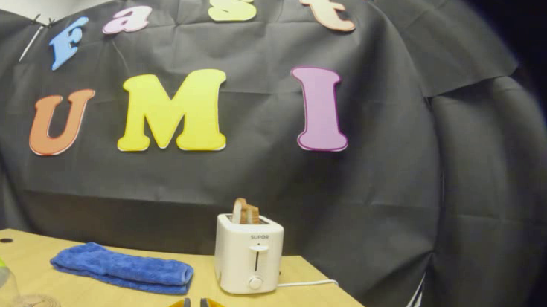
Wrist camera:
<question>Tell me how far into the scene the surface at column 125, row 123 sits, measured from the camera.</question>
<answer>about 66.5 centimeters</answer>
<question>How far from the camera would you say the surface at column 34, row 53 is?</question>
<answer>about 64.7 centimeters</answer>
<question>For the log: distance between the surface at column 125, row 123 and the surface at column 228, row 278?</question>
<answer>about 62.4 centimeters</answer>
<question>Please determine how far apart the surface at column 34, row 53 and the surface at column 170, row 57 are.</question>
<answer>about 84.0 centimeters</answer>
<question>Find the difference in distance from the camera, the surface at column 167, row 30 versus the surface at column 228, row 278.</question>
<answer>about 36.6 centimeters</answer>
<question>How far into the scene is the surface at column 15, row 102, counting from the camera?</question>
<answer>about 56.4 centimeters</answer>
<question>dist the surface at column 15, row 102 to the surface at column 46, row 56?</question>
<answer>about 31.6 centimeters</answer>
<question>What's the distance to the surface at column 170, row 57 from the camera position?</question>
<answer>about 74.2 centimeters</answer>
